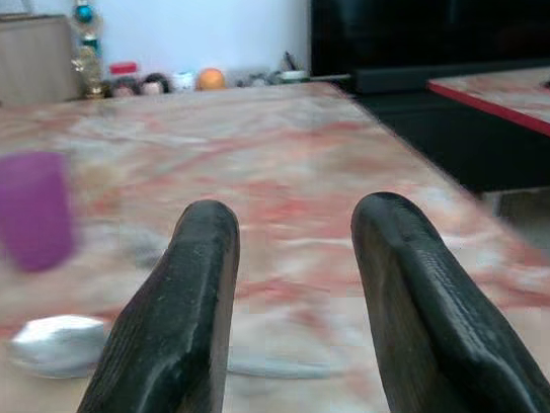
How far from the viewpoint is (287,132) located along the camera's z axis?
0.613m

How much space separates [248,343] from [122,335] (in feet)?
0.626

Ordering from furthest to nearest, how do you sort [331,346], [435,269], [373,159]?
[373,159] → [331,346] → [435,269]

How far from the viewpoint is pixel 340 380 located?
0.217 metres

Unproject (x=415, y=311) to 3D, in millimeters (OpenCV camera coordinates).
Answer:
(22, 16, 65)

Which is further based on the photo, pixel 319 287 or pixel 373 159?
pixel 373 159

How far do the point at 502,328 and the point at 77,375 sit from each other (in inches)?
9.09

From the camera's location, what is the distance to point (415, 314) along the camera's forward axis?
6.5 centimetres

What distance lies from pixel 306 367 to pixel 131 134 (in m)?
0.532

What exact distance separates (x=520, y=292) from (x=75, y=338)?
11.08 inches

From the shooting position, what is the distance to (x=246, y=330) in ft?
0.824

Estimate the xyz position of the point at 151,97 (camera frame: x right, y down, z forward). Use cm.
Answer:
(-26.8, -23.7, 88.5)

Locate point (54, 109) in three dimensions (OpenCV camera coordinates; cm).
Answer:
(-45.4, -19.9, 83.2)

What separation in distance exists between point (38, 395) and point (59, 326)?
4.0cm

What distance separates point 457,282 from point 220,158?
1.565ft

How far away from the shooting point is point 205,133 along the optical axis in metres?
0.629

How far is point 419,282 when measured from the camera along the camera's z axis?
0.222 feet

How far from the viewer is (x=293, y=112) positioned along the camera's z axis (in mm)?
712

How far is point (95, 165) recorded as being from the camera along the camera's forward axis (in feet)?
1.732

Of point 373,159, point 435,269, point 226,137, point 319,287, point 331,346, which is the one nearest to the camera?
point 435,269

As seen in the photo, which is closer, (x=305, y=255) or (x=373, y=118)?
(x=305, y=255)

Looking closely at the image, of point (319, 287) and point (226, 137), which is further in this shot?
point (226, 137)

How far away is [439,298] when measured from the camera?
2.51 inches
